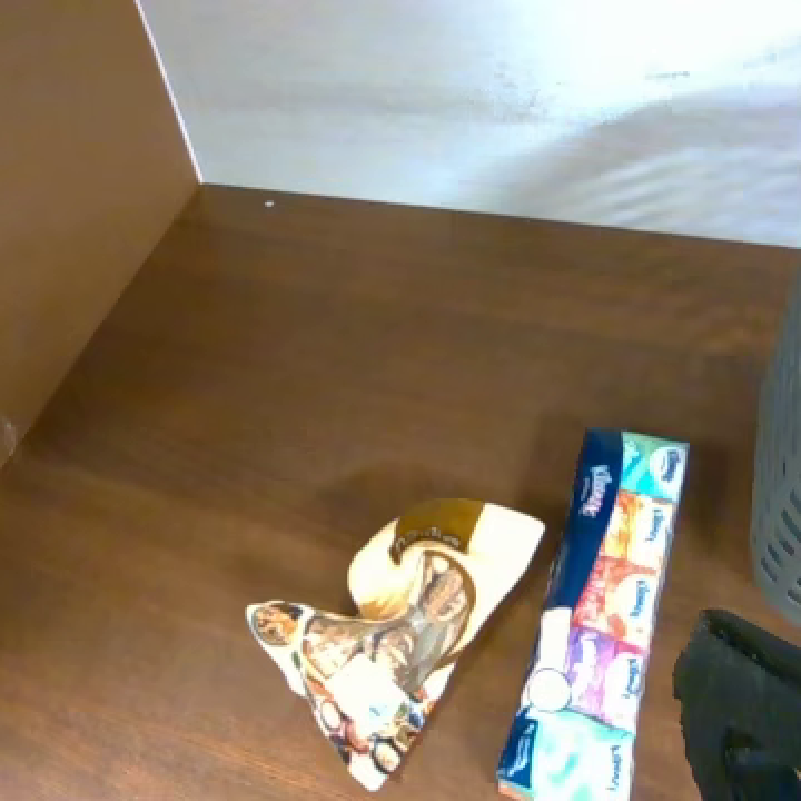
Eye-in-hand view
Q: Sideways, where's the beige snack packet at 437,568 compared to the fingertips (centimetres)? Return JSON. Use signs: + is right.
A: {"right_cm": 8.5}
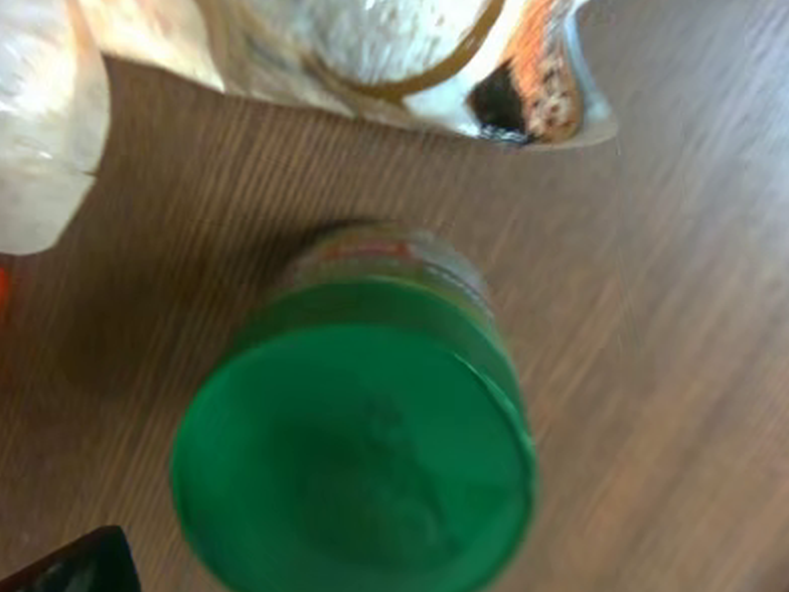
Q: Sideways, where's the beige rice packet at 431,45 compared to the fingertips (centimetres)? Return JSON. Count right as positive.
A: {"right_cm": -1.1}
